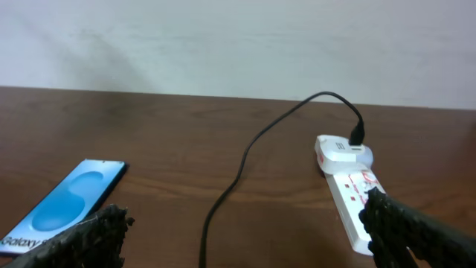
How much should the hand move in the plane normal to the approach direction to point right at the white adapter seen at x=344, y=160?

149 mm to the right; 102 mm down

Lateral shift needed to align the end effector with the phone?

207 mm to the left

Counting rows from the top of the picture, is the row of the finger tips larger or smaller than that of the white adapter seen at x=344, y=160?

Larger

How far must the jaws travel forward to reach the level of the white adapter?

217 mm

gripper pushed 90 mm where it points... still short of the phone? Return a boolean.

True

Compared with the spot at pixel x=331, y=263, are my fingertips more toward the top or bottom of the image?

Top

